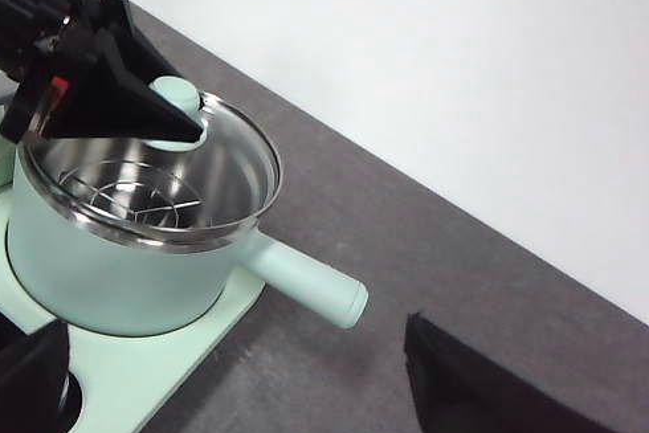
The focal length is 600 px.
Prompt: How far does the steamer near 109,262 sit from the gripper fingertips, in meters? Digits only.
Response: 0.211

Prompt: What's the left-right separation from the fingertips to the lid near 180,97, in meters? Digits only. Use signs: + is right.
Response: -0.033

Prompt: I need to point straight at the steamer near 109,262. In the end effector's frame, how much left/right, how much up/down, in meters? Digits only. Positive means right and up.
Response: -0.070, -0.079

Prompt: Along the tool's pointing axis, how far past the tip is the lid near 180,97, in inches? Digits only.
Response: 9.3

